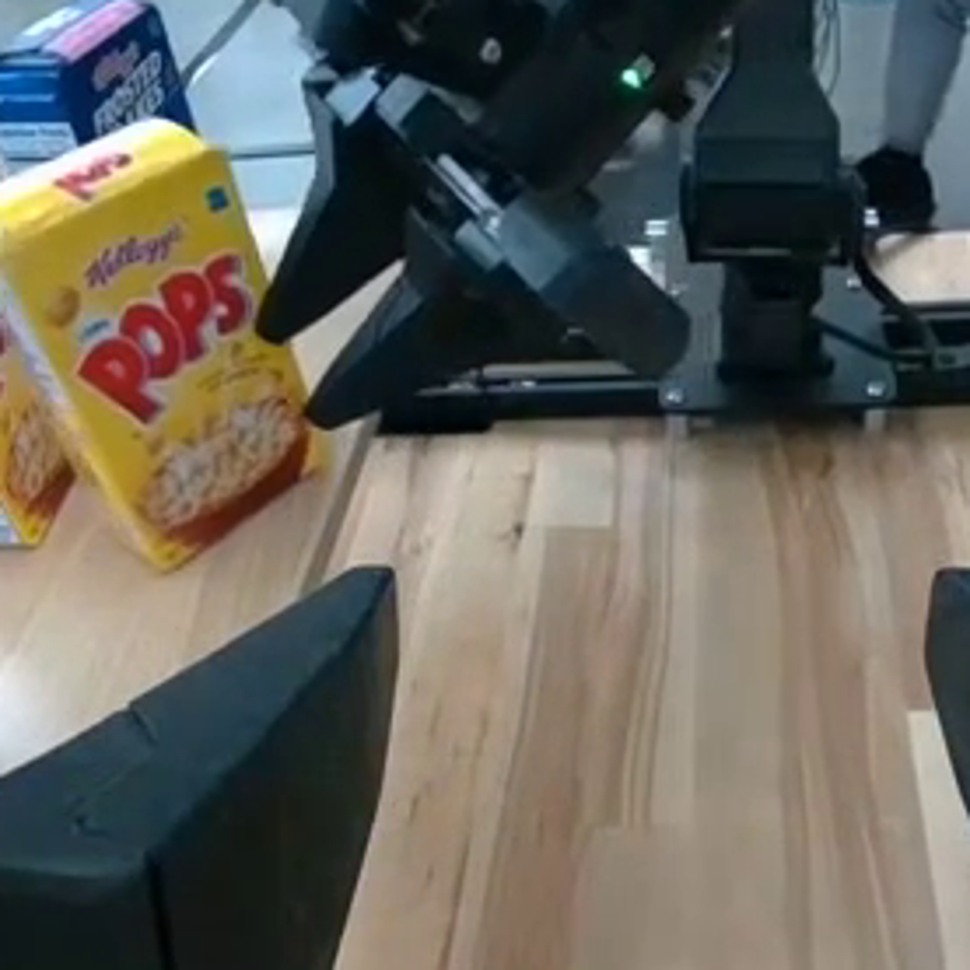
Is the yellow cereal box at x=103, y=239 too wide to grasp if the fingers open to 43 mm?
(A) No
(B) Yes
B
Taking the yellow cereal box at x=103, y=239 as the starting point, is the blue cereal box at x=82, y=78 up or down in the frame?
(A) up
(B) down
A
